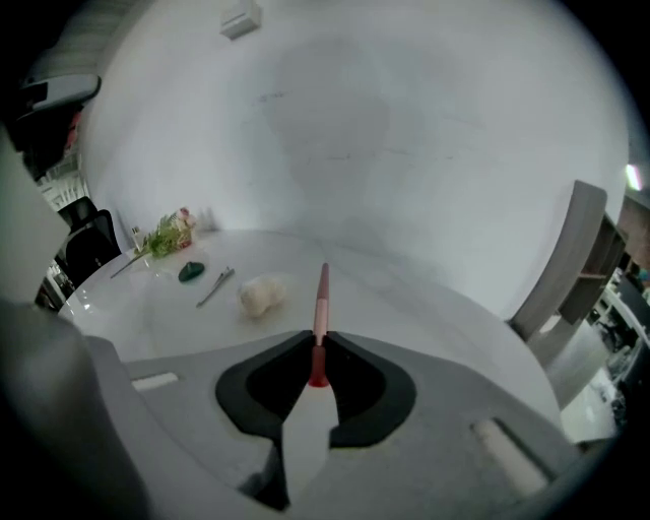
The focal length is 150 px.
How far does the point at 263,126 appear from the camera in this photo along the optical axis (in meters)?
0.266

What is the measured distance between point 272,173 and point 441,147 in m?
0.368

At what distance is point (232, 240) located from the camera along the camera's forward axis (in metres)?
0.383

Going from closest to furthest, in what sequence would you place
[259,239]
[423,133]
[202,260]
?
[423,133]
[202,260]
[259,239]

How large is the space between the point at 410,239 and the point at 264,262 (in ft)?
1.089

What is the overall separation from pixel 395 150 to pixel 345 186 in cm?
12.5

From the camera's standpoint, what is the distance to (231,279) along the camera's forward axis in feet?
0.813

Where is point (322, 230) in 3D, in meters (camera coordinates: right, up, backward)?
(0.009, 0.071, -0.374)

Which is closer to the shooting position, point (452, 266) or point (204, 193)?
point (452, 266)

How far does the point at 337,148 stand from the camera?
269mm

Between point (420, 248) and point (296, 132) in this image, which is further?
point (420, 248)

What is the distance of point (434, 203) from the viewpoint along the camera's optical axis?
27.6 cm

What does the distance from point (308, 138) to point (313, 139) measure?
0.037ft

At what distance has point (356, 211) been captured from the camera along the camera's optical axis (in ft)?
1.084

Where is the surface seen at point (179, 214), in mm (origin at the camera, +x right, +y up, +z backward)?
(-384, 121, -327)

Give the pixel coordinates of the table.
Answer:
[436,319]

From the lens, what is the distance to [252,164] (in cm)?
32.1

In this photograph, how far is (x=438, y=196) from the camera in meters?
0.266

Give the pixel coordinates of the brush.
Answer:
(321, 288)
